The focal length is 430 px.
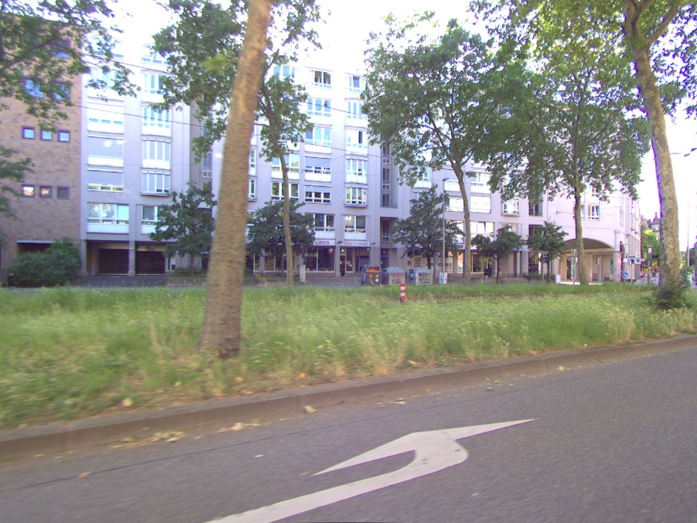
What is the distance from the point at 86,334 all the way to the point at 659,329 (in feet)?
34.1

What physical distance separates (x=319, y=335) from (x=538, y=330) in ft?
12.8

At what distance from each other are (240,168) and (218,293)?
158 centimetres

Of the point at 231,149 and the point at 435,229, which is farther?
the point at 435,229

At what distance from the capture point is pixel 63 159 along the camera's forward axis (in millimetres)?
34976

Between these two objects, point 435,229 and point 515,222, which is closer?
point 435,229

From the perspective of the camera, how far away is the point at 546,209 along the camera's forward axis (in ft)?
164

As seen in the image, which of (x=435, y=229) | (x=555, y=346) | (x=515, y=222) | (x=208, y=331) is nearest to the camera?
(x=208, y=331)

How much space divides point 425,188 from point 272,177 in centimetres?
1442

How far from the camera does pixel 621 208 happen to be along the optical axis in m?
61.5

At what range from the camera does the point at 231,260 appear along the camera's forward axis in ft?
18.4

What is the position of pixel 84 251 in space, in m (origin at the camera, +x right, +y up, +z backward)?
(-23.51, 0.82, -38.45)

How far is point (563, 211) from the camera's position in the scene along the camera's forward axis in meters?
51.5

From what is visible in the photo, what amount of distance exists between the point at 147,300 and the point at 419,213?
1172 inches

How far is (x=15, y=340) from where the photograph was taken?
5.63 m

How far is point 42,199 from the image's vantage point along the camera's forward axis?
3450 cm

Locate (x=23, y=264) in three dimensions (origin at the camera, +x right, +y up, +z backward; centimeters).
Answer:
(-2250, -19, -2993)

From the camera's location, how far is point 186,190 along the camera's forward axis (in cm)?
3796

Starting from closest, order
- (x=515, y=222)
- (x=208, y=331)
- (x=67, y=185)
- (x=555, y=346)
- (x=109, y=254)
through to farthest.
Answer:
(x=208, y=331) → (x=555, y=346) → (x=67, y=185) → (x=109, y=254) → (x=515, y=222)

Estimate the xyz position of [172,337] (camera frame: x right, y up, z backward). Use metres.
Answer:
(-2.66, -1.11, -6.51)

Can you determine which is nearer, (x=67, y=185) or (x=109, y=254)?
(x=67, y=185)

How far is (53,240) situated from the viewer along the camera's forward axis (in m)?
32.8

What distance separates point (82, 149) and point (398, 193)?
93.4 feet
